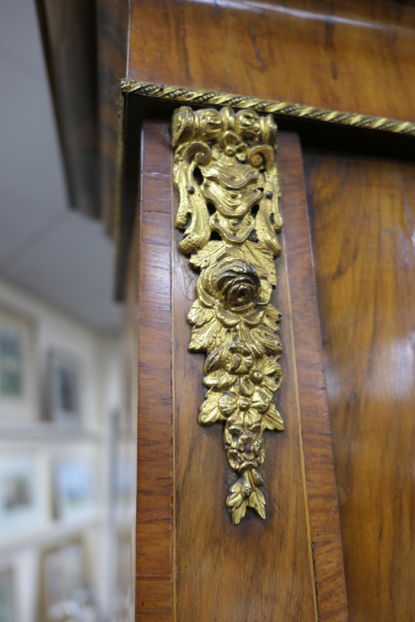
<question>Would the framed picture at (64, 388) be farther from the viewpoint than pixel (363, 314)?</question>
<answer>Yes.</answer>
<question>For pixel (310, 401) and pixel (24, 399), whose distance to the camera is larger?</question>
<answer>pixel (24, 399)</answer>
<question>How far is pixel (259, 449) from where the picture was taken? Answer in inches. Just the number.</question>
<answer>35.8</answer>
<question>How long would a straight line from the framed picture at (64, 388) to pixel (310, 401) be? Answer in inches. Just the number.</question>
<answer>93.0</answer>
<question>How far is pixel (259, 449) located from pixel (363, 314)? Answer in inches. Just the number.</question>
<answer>11.2</answer>
